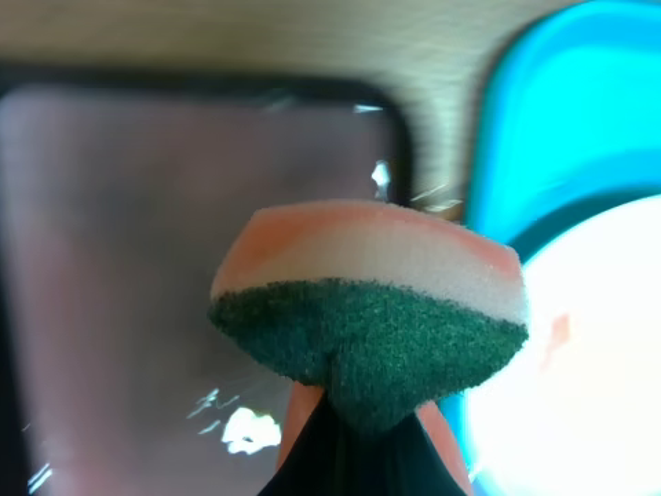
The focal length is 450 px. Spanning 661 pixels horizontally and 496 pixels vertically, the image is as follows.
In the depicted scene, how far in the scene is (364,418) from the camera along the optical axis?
2.88 inches

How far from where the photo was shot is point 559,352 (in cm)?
22.6

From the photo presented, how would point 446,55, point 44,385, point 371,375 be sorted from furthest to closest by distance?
point 44,385, point 446,55, point 371,375

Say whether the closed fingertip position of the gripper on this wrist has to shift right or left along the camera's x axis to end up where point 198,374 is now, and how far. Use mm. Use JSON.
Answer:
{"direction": "left", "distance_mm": 71}

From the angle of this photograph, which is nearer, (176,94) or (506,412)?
(176,94)

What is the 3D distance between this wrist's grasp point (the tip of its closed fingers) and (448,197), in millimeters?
137

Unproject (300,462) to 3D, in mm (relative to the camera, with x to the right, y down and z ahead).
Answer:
(-4, 30, 63)

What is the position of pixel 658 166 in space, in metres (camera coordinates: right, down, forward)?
(0.159, -0.040, 0.204)

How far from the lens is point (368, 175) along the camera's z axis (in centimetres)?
20.5

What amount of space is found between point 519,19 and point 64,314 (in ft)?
0.819

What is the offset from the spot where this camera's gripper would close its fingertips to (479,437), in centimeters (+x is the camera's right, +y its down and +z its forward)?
(7.3, 6.7, 13.6)

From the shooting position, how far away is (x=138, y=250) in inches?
8.39

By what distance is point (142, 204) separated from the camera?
0.682 feet

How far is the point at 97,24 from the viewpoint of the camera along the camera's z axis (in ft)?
0.631

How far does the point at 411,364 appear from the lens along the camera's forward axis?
0.071 m

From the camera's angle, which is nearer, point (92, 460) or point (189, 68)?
point (189, 68)

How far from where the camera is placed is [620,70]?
0.194 m

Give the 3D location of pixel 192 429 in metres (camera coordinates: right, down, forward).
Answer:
(-0.071, 0.094, 0.236)

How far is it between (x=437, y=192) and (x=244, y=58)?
4.09 inches

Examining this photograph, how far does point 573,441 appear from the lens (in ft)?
0.784

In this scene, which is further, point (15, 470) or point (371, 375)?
point (15, 470)

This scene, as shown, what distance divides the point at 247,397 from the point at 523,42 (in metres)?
0.212

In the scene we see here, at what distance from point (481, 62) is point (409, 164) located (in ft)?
0.179

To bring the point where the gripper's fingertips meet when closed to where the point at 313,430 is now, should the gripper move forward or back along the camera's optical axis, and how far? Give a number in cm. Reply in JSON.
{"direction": "back", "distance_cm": 2.3}

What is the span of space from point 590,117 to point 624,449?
18.7cm

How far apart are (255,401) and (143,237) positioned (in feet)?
0.321

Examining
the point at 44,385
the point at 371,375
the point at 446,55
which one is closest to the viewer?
the point at 371,375
